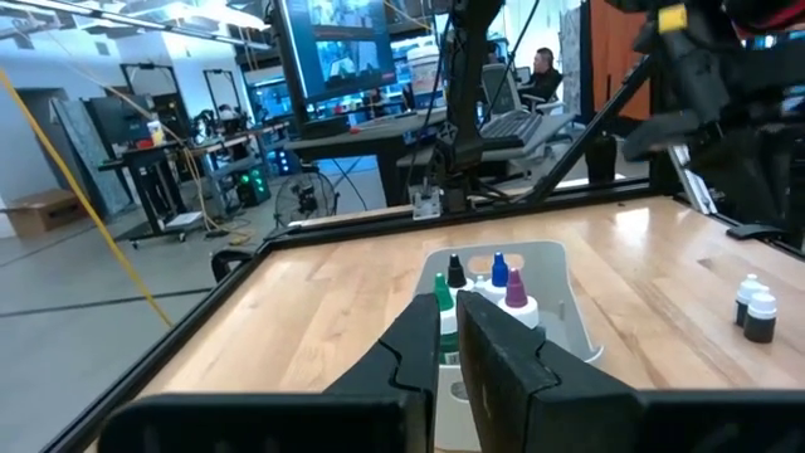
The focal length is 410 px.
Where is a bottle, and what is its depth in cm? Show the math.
Location: (761, 312)
Endpoints: (757, 341), (765, 288)
Apparent size = √((765 − 757)² + (341 − 288)²) = 54 px
Real size ≈ 4.6 cm
Depth = focal length × real size / apparent size = 410 × 4.6 / 54 = 34.9 cm
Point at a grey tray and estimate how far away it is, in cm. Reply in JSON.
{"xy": [544, 271], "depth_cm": 42.0}
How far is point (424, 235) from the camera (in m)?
0.736
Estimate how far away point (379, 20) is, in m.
1.623
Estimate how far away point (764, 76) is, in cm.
31.3
